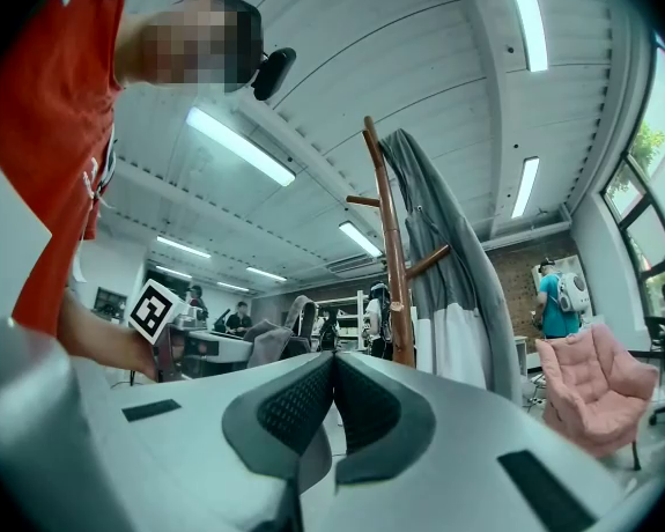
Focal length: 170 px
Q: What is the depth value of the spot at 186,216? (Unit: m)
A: approx. 2.515 meters
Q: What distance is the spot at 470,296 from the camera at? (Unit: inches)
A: approx. 8.1 inches
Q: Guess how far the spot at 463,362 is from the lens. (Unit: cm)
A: approx. 17.8 centimeters
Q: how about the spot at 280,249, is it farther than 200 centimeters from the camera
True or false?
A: true
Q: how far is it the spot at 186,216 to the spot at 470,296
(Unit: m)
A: approx. 3.717 meters
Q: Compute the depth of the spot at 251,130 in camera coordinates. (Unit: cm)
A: approx. 136.7 centimeters
